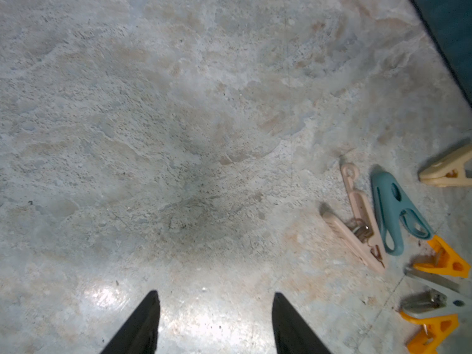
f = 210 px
Would the hand remain short of the orange peg at (448, 264) following a 30 mm forward move along its axis? (Y/N)

Y

Based on this wrist cam shot, is the orange peg at (448, 264) left of where the TCP is now? (Y/N)

N

